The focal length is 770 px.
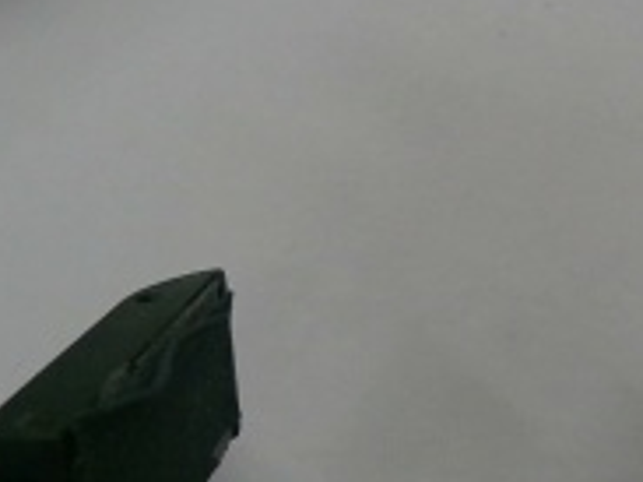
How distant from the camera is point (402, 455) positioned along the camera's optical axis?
13.0 centimetres

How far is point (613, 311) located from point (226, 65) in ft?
0.330

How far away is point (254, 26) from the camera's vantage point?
0.603 feet

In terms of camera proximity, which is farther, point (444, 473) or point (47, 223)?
point (47, 223)

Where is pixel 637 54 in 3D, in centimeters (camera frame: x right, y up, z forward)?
(7.2, 4.3, 16.6)

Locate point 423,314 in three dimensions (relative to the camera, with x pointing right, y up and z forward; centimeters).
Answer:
(1.9, -1.4, 14.2)

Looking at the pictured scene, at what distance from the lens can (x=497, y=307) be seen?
0.140 m

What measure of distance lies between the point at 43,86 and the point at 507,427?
124 mm

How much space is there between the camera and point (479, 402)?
132 millimetres

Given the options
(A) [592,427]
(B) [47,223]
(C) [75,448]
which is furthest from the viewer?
(B) [47,223]

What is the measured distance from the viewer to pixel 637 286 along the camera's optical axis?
0.138m

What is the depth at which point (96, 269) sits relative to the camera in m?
0.156

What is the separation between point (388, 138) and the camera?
0.536ft

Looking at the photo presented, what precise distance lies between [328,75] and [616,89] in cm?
6.4

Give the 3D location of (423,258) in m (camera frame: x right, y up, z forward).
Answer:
(0.020, -0.003, 0.148)

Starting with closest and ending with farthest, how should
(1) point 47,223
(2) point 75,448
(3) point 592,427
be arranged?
(2) point 75,448
(3) point 592,427
(1) point 47,223

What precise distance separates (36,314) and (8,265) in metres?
0.013

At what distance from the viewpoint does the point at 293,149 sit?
0.165 meters

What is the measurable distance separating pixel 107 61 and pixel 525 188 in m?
0.097

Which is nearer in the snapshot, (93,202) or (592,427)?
(592,427)

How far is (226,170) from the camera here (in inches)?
6.46

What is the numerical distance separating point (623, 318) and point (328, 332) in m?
0.055
